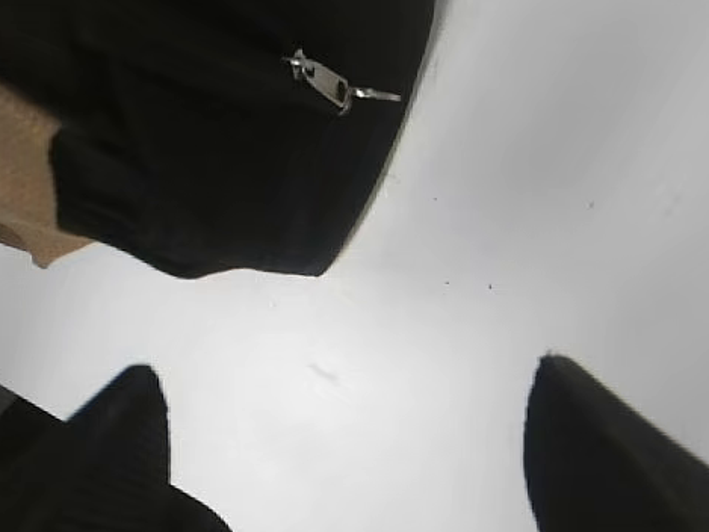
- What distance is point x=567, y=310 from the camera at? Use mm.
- Around 339 mm
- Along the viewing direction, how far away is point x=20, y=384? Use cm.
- Around 40 cm
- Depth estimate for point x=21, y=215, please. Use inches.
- Around 9 in
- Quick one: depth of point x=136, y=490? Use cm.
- Around 10 cm
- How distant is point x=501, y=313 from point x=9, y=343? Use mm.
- Around 257 mm
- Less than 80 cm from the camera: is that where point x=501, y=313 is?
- Yes
